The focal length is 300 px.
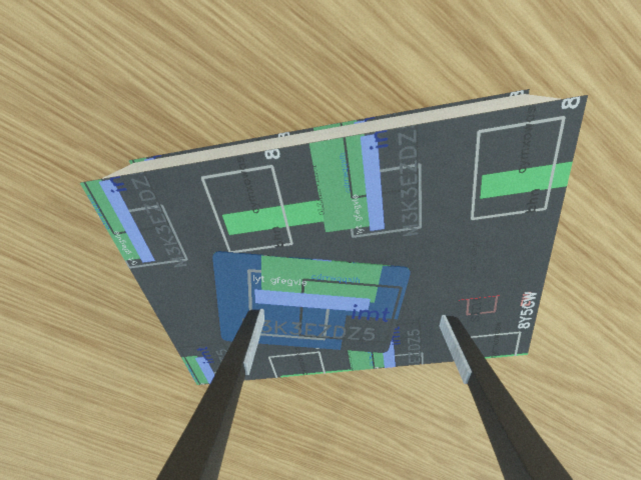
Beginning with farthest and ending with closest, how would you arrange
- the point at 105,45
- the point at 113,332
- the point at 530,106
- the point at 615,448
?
the point at 615,448 → the point at 113,332 → the point at 105,45 → the point at 530,106

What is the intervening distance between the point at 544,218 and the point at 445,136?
2.14 inches

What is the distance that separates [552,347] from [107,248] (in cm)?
28.3

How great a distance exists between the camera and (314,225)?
0.404 feet

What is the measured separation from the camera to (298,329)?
0.15 m

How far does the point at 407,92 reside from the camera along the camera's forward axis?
5.07 inches

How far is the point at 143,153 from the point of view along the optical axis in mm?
144

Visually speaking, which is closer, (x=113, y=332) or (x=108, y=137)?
(x=108, y=137)

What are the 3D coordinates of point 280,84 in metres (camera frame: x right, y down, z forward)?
(-0.017, -0.066, 0.128)

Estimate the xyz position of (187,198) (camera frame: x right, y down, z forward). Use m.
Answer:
(-0.052, -0.016, 0.119)

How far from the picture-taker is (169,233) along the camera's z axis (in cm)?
12.7

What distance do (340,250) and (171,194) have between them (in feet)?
0.23

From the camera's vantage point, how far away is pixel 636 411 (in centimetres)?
23.2

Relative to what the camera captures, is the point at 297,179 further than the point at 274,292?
No

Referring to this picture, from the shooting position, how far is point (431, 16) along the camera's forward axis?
0.12 metres

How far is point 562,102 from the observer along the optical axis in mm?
99
